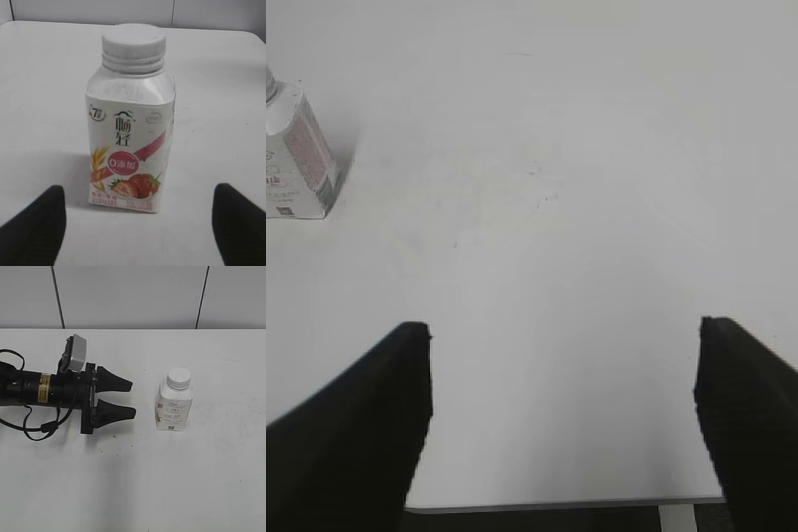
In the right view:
<question>Distance from the end of the fingers to the bottle @ (280, 144), please. Answer in centimeters. Write numbers in words.</question>
<answer>thirty-four centimetres</answer>
